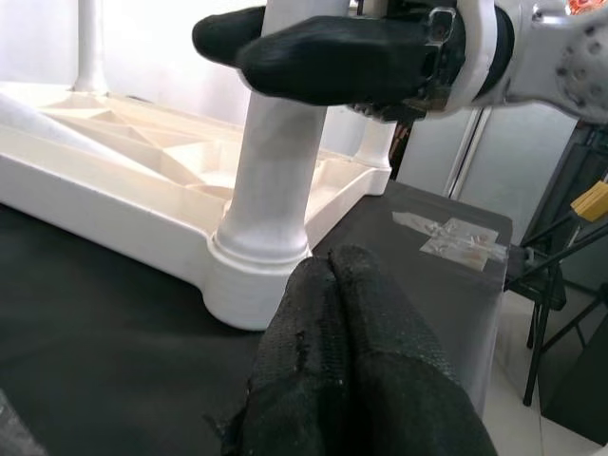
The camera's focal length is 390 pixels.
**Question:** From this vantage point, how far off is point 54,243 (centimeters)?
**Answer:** 25.0

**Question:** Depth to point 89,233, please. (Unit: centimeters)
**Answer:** 25.2

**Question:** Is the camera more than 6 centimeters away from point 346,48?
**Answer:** yes

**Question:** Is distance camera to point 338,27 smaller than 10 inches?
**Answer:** yes

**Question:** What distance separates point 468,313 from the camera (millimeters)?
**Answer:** 304

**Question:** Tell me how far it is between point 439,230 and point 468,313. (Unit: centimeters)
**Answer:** 18.7

